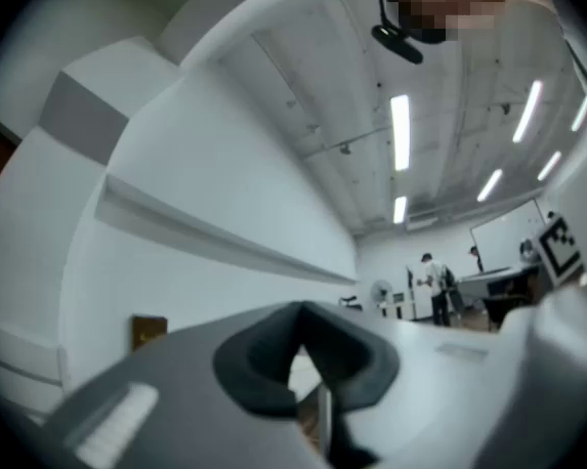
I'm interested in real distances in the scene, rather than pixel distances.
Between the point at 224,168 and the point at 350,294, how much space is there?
3.816 metres

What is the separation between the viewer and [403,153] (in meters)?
1.685

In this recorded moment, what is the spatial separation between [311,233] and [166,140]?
1.678 meters

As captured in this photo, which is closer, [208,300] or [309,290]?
[208,300]

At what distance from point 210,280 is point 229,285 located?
14.8 centimetres

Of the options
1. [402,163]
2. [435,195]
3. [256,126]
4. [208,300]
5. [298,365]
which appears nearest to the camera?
[298,365]

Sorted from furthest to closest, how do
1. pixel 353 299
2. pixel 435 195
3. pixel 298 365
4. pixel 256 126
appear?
pixel 435 195
pixel 353 299
pixel 256 126
pixel 298 365

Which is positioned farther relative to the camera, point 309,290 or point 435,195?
point 435,195

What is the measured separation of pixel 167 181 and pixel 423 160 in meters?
3.919

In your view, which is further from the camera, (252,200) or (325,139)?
(325,139)

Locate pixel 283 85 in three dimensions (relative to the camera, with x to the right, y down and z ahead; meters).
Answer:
(-0.128, -1.602, 1.245)

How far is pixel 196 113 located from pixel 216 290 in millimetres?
1151

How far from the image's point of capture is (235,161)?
1.020 metres

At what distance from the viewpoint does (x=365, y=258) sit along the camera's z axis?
4728 mm

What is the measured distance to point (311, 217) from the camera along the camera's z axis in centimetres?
205.2

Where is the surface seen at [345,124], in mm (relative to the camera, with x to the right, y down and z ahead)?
(746, -1586, 1843)

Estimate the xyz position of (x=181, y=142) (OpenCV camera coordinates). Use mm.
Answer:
(-624, -497, 667)

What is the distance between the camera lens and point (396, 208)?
3.014 metres

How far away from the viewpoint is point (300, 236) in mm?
1655

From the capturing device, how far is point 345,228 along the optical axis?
4.026m

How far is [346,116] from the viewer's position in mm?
1726

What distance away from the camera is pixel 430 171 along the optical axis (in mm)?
2575

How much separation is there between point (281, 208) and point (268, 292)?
2.498 feet
